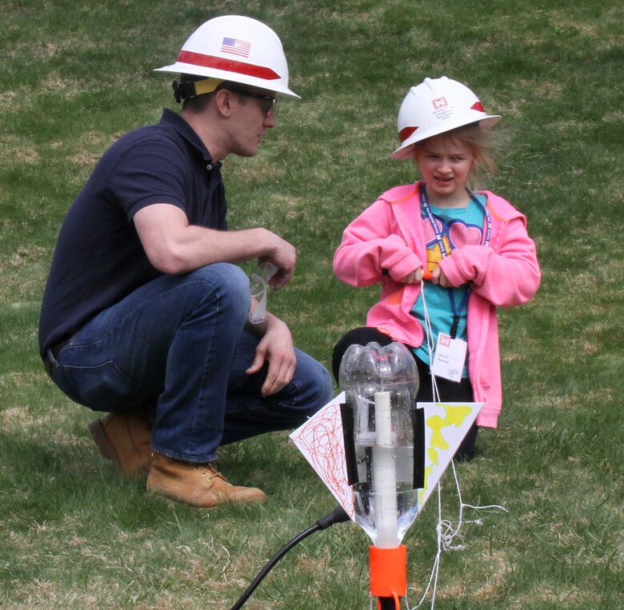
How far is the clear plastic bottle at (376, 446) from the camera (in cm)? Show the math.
Edges: (378, 344), (378, 547)
Actual size ≈ 37.2 cm
Size in pixels = 547 − 344 = 203 px
Focal length ≈ 2190 px
Depth = focal length × actual size / size in pixels = 2190 × 37.2 / 203 = 401.3 cm
